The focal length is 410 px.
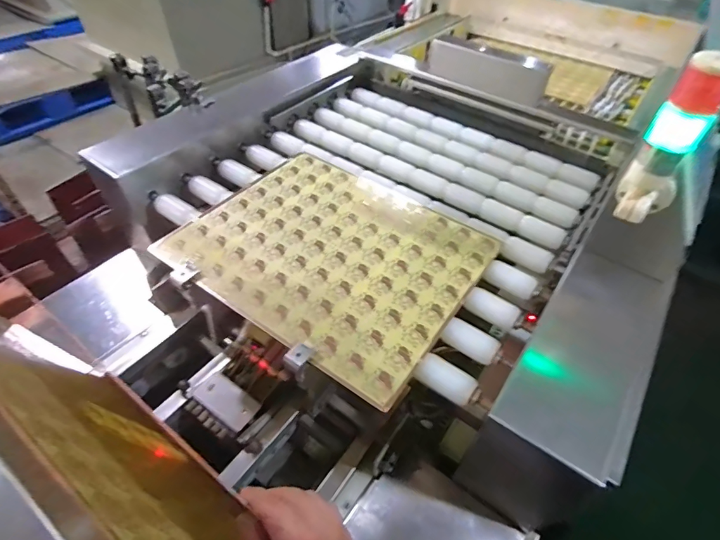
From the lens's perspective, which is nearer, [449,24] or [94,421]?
[94,421]

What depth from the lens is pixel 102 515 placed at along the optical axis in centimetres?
29.6

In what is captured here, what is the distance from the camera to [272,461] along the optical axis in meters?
0.820

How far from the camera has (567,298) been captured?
604 millimetres

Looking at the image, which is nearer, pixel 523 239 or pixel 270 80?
pixel 523 239

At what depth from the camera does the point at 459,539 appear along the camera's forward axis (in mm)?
623

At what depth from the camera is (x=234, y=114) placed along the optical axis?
1.050 m

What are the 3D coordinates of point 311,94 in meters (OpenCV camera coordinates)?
(-0.129, -0.476, 1.112)

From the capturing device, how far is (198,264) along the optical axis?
0.713 meters

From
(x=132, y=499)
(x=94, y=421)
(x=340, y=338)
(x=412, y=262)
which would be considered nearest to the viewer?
(x=132, y=499)

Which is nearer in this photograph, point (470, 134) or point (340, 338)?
point (340, 338)

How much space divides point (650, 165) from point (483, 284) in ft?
1.274

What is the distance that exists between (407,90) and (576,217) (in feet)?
2.008

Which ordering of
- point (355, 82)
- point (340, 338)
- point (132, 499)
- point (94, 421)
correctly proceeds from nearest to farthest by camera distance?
point (132, 499) → point (94, 421) → point (340, 338) → point (355, 82)

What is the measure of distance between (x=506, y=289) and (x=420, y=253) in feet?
0.559

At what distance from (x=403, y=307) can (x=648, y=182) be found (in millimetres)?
380

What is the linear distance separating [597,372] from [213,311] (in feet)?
2.115

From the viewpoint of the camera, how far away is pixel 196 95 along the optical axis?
103.6cm

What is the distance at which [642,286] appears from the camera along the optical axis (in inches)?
24.19

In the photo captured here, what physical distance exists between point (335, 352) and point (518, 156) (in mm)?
690

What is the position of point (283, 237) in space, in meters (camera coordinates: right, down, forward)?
(-0.142, -0.062, 0.776)

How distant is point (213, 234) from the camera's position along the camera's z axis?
777 mm

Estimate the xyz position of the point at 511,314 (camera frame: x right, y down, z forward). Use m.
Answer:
(0.252, 0.073, 0.657)
